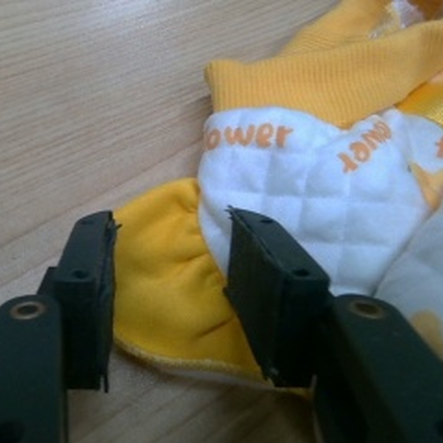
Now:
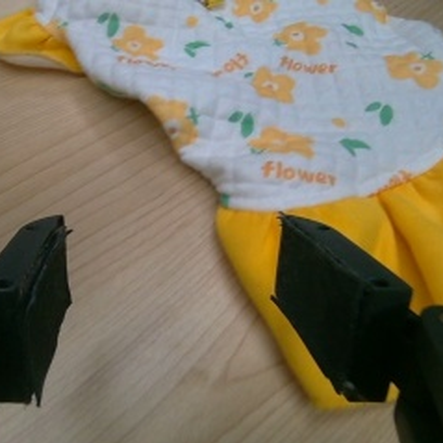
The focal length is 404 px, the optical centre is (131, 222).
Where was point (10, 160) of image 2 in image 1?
[4, 226]
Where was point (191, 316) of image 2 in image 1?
out of view
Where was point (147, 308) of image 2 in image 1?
out of view
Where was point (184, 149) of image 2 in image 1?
hidden
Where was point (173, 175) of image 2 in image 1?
hidden
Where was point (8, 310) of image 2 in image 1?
on the gripper
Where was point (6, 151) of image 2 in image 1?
out of view
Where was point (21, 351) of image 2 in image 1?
on the gripper
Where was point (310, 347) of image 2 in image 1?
on the gripper
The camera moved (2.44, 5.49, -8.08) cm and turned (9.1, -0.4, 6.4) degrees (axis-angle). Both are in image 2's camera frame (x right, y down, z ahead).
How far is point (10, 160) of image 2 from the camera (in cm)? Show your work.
Match in image 1: (4, 226)
Lens distortion: small
Without the rotation = (4, 226) rotated by (-9.1, 0.4, -6.4) degrees = (10, 305)
Shift in y = 305 − 160 = 145 px
Pixels from centre = 305 − 222 = 83 px
Depth = (focal length × move down − pixels from centre × move ahead) / shift = (404 × 5.49 − 83 × (-8.08)) / 145 = (2217.96 − (-670.64)) / 145 = 2888.6 / 145 = 19.9 cm
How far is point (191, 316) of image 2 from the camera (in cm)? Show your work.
Match in image 1: out of view, so can't triangulate
Depth by eye ≈ 15.5 cm
